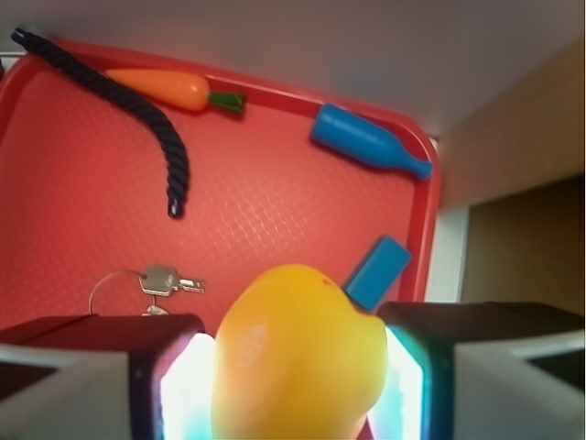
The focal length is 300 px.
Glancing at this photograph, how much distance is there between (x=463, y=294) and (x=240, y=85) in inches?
10.86

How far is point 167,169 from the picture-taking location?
25.6 centimetres

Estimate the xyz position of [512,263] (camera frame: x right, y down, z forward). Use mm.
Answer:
(178, 30, 219)

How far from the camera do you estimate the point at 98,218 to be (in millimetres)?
251

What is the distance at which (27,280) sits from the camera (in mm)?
239

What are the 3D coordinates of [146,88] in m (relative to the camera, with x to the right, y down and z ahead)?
(-0.114, -0.117, 0.254)

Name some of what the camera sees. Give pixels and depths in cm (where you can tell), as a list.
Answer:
- blue bottle [366,141]: 25.7 cm
- keys [166,280]: 24.3 cm
- dark rope [138,110]
- orange carrot toy [169,89]: 25.2 cm
- blue block [377,271]: 25.6 cm
- yellow duck [298,352]

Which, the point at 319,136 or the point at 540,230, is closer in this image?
the point at 540,230

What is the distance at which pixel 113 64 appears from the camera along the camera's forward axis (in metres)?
0.258

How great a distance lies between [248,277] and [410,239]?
0.488 ft

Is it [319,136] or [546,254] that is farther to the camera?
[319,136]

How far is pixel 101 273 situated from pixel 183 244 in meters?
0.072

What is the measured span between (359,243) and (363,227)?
0.015m

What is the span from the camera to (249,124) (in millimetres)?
274

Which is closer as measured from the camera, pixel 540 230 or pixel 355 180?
pixel 540 230

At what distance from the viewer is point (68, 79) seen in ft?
0.863

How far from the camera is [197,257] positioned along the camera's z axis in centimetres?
25.4

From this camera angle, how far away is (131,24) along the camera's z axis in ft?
0.761
